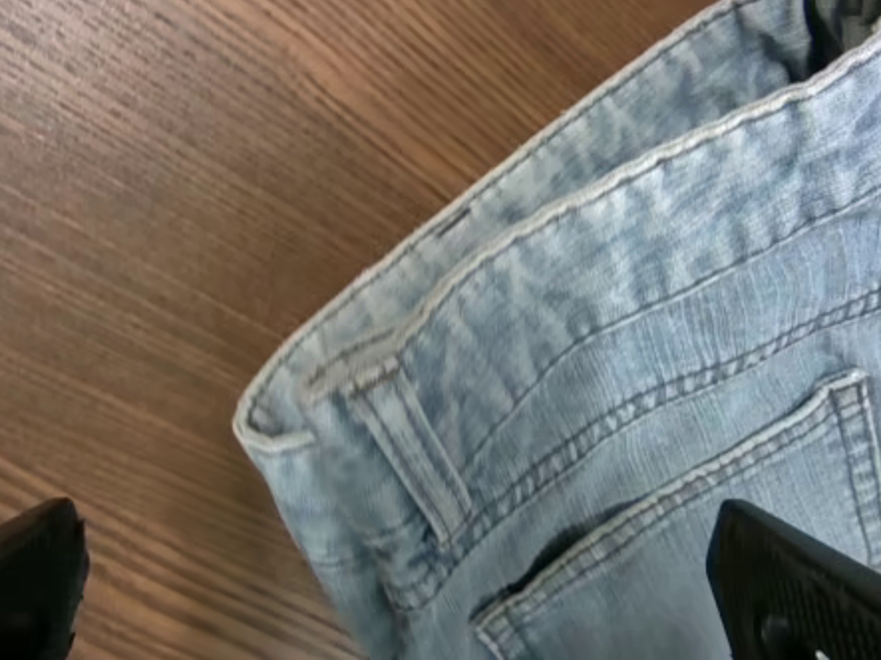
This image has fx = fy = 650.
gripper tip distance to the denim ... 0.129 metres
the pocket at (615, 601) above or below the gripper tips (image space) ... below
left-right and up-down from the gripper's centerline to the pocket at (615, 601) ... right: 0.066 metres, down: 0.098 metres
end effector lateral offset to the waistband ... right: 0.103 metres
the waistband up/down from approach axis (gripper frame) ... up: 0.042 metres
